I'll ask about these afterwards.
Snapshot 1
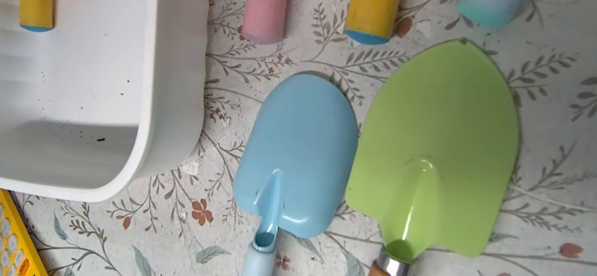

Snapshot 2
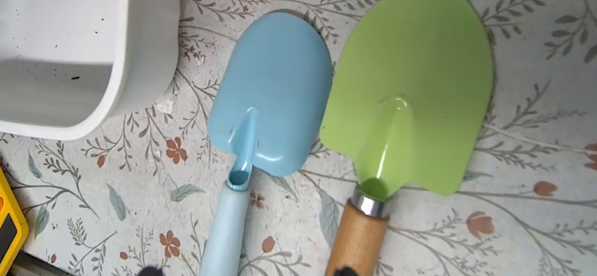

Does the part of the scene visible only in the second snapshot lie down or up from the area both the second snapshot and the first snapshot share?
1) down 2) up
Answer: 1
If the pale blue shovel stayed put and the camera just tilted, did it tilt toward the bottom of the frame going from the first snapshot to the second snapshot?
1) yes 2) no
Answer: 1
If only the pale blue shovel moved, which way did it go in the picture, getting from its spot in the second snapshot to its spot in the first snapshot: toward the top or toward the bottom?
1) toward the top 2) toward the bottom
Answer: 2
